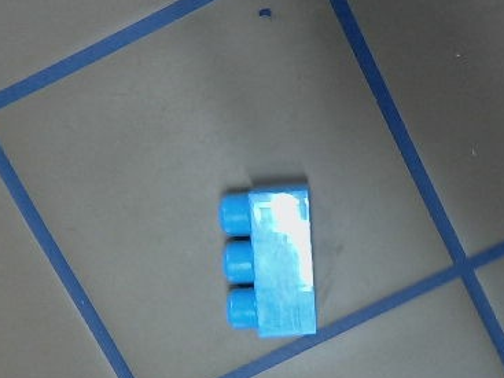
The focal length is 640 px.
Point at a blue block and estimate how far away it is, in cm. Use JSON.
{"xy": [269, 260], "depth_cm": 37.9}
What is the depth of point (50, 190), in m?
0.396
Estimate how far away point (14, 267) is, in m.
0.401
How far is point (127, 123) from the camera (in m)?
0.392
